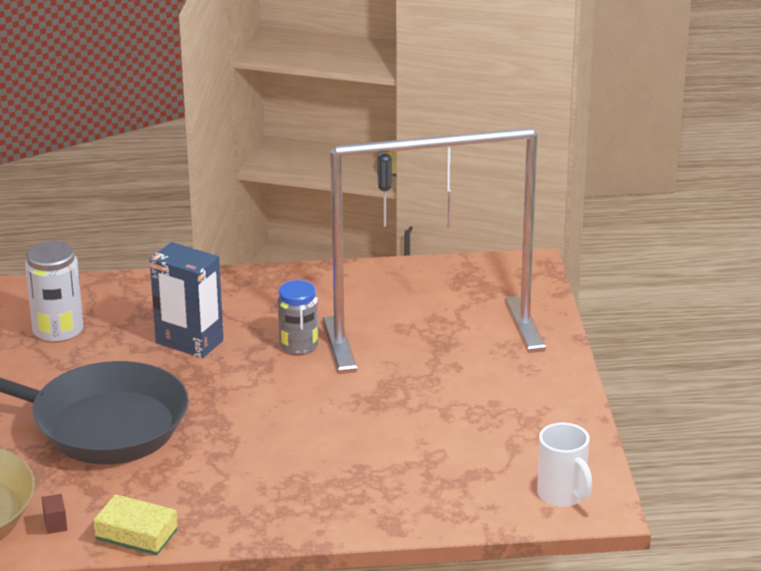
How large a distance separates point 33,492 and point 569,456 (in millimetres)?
795

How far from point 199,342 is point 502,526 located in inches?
25.54

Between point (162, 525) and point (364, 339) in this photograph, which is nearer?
point (162, 525)

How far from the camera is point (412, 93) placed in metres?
3.827

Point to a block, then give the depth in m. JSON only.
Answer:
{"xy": [54, 513], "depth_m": 2.930}

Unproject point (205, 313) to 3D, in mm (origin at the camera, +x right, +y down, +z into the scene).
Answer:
(-283, 46, 3304)

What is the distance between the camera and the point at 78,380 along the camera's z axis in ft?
10.599

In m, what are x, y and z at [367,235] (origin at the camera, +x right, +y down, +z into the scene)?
(-0.027, -0.103, 4.240)

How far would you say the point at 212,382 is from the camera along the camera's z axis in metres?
3.276

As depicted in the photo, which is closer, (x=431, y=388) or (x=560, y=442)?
(x=560, y=442)

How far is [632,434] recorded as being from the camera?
455.2 centimetres

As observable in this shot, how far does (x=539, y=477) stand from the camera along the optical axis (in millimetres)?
3002

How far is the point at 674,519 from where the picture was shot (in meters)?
4.289

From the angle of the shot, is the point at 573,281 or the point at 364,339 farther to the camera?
the point at 573,281

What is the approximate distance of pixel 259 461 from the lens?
10.155ft

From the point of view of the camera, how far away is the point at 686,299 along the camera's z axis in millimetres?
5035

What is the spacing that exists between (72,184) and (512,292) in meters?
2.324

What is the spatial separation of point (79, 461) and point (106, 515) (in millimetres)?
195
